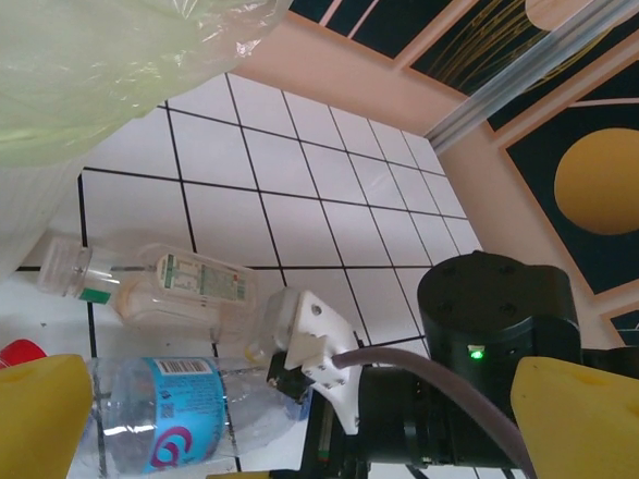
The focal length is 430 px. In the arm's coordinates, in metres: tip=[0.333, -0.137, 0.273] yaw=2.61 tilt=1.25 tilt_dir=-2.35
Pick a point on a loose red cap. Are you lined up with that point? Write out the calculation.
Loose red cap: pixel (19, 353)
Going straight down, the gripper lands: below the image
Offset right in the image ≈ -0.046 m
Offset up in the image ≈ 0.068 m
Image right, in the arm's axes = (cos(yaw), sin(yaw)) = (cos(2.61), sin(2.61)) = (-0.862, 0.507)
Image up, in the arm's axes = (-sin(yaw), cos(yaw)) = (-0.507, -0.862)
Move = offset right × image right + offset up × image up = -0.046 × (-0.862, 0.507) + 0.068 × (-0.507, -0.862) = (0.005, -0.082) m
Target = tip + move = (0.333, -0.137) + (0.005, -0.082) = (0.338, -0.219) m
Distance to move = √(0.005² + (-0.082)²) = 0.082 m
Lined up (within 0.02 m)? 0.082 ≥ 0.02, so no
